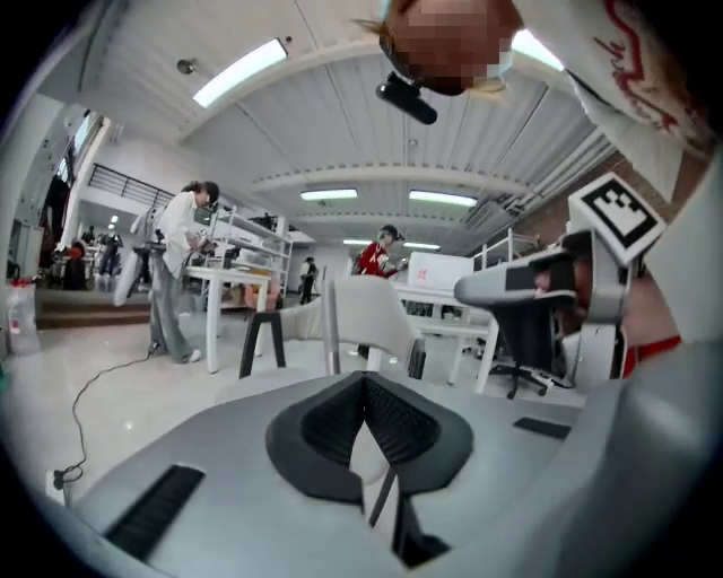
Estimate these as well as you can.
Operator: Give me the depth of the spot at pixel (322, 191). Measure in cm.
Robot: 318.5 cm.
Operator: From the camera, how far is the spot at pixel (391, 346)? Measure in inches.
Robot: 21.5 in or so.
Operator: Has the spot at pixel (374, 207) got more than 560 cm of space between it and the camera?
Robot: No.
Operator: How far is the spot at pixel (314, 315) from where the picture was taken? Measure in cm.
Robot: Somewhere near 63.2 cm.
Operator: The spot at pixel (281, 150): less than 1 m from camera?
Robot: No.
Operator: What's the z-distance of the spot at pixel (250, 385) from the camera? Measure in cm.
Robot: 37.4 cm, roughly.
